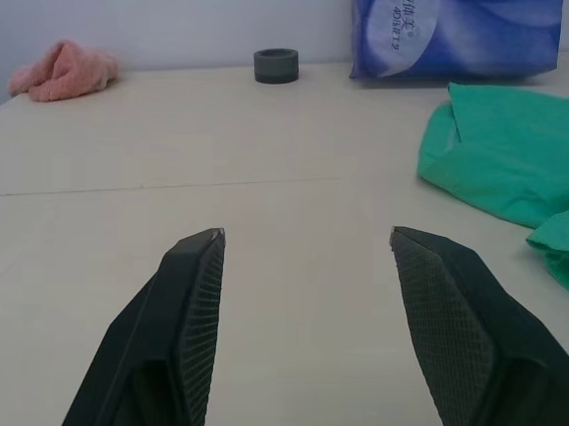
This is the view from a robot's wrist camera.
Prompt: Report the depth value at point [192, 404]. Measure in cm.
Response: 6.8 centimetres

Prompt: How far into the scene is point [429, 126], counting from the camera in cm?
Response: 39.4 centimetres

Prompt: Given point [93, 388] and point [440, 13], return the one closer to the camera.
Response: point [93, 388]

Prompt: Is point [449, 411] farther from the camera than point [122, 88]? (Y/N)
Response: N

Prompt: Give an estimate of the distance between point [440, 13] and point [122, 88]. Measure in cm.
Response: 43.1 centimetres

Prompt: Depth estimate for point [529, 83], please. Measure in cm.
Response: 50.4 centimetres

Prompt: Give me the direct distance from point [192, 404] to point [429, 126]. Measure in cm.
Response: 38.3 centimetres

